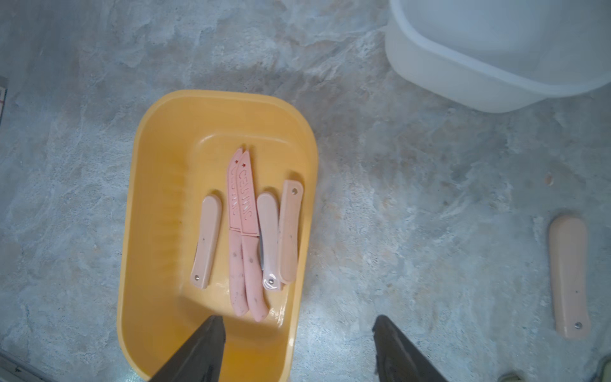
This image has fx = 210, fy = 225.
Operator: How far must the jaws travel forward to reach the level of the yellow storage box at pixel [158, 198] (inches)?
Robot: 5.4 inches
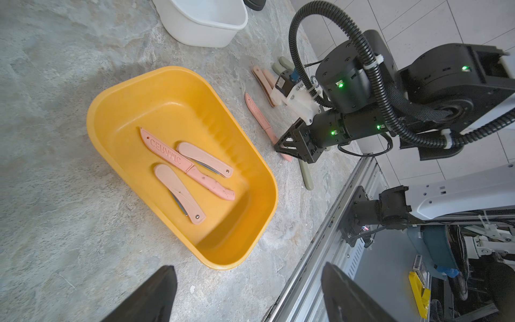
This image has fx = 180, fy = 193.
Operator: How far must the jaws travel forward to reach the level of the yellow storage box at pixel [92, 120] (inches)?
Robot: 4.5 inches
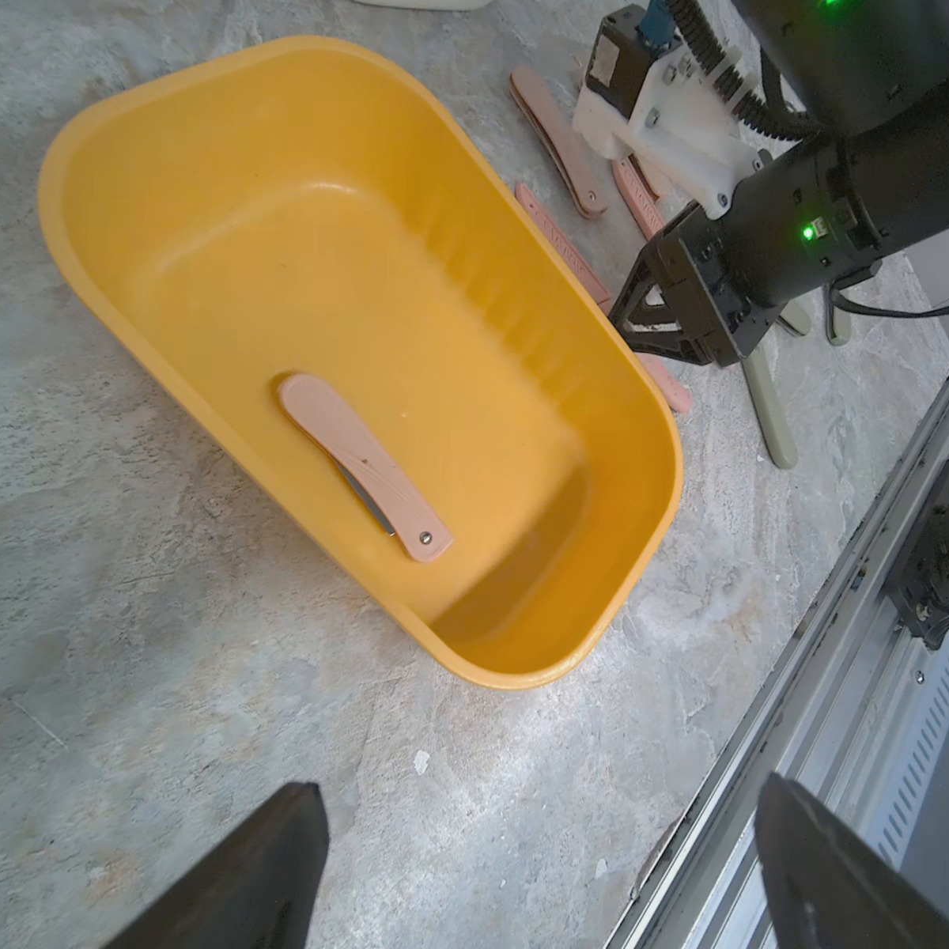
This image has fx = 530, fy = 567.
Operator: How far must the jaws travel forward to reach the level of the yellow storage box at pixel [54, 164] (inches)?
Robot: 4.8 inches
